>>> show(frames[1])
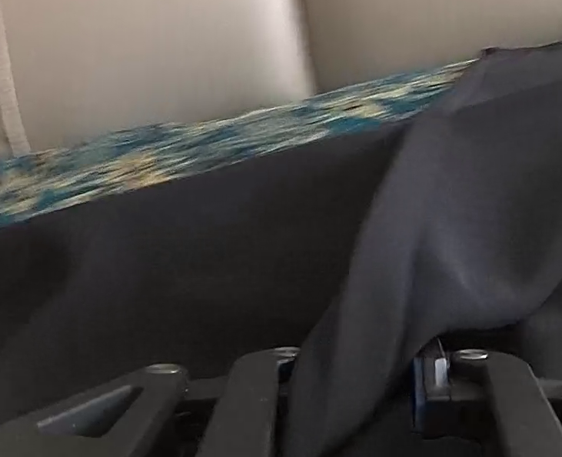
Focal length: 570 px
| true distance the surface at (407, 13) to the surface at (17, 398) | 48.8cm |
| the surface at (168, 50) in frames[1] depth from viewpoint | 50.0cm |
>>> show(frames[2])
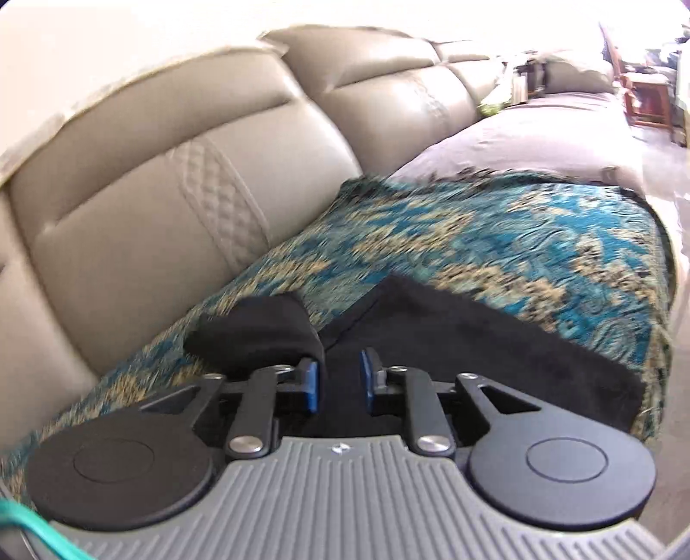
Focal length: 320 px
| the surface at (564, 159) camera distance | 41.3cm |
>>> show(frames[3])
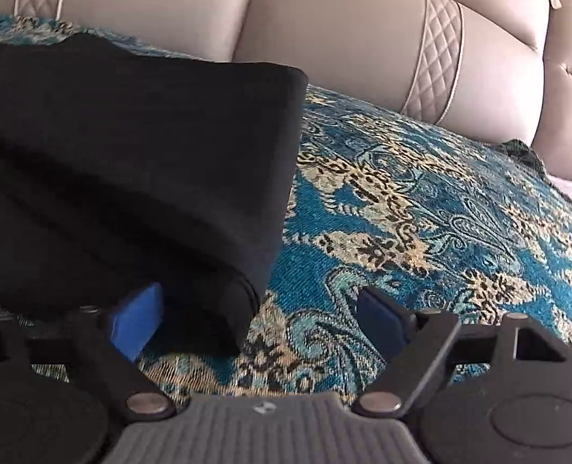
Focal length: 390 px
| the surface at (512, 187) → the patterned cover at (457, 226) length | 19.3cm |
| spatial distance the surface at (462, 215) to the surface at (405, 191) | 5.4cm |
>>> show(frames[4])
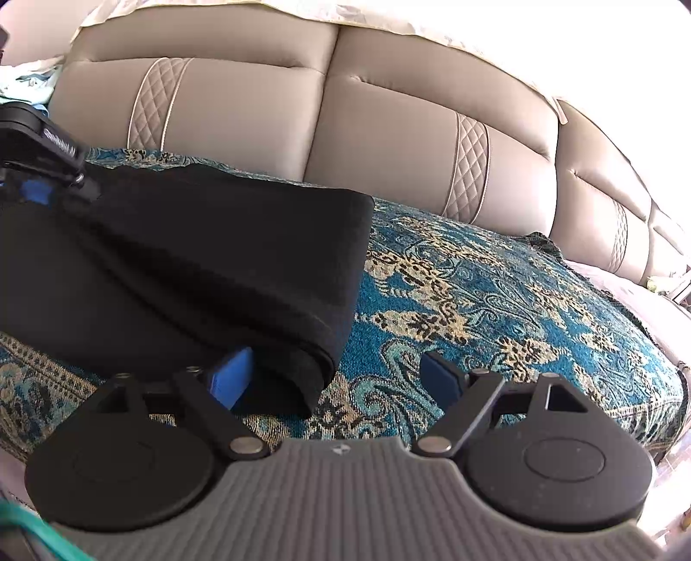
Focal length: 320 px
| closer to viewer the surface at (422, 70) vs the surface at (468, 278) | the surface at (468, 278) |
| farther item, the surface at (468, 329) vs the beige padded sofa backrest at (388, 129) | the beige padded sofa backrest at (388, 129) |
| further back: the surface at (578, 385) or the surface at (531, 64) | the surface at (531, 64) |
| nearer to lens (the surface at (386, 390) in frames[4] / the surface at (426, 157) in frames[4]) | the surface at (386, 390) in frames[4] |
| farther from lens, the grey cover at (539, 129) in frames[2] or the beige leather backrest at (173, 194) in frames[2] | the grey cover |
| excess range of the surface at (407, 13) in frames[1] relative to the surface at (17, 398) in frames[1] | 35.7cm |
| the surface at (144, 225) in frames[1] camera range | 20.2cm |
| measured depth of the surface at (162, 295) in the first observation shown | 18.1cm |
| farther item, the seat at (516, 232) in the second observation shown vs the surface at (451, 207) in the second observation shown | the surface at (451, 207) in the second observation shown |
